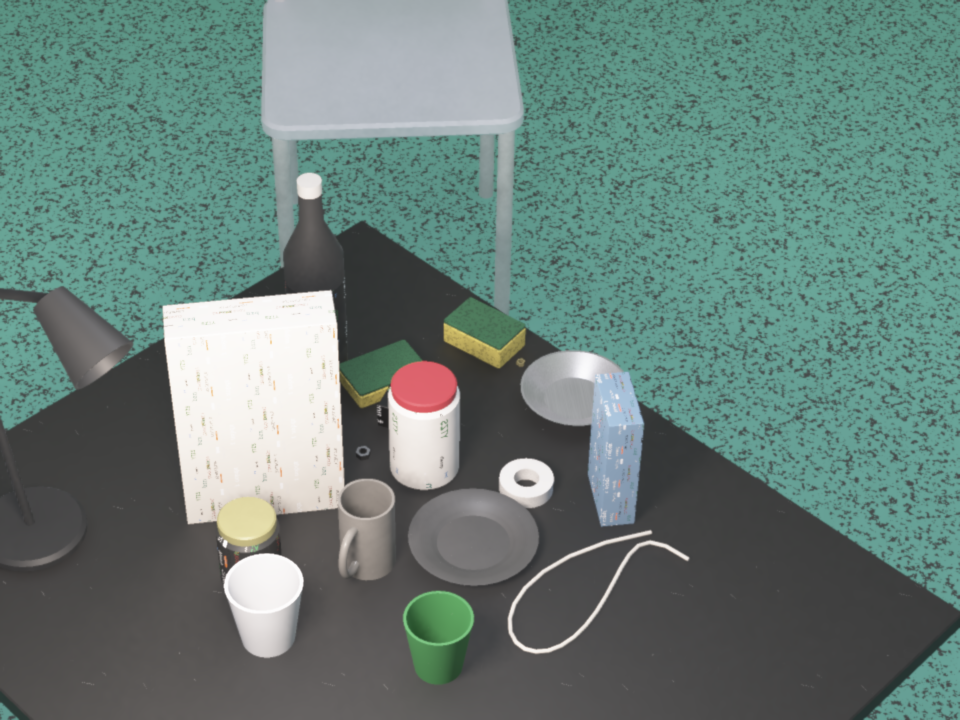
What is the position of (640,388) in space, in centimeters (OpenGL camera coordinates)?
(28.3, -5.0, -346.9)

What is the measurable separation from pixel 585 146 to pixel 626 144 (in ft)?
0.28

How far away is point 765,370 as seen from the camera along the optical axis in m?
3.51

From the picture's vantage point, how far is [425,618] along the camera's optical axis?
2.21m

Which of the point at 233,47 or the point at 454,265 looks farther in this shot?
the point at 233,47

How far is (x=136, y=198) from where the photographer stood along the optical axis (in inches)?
151.58

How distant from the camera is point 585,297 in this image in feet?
11.97

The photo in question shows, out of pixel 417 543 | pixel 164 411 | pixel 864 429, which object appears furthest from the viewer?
pixel 864 429

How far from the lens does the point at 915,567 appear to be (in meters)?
3.17

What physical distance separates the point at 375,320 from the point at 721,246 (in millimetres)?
1275

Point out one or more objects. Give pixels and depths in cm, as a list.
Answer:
- box [256, 402]: 225.8 cm

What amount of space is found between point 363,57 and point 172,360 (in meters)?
1.33

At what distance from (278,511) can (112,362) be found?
0.42 meters

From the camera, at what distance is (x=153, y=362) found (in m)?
2.59

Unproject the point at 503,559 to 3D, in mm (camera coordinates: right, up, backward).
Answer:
(28, -237, -2334)

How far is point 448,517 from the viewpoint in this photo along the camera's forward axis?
238.0 centimetres

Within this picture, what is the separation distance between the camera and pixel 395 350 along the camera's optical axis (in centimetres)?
257.1

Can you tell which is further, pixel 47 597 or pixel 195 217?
pixel 195 217
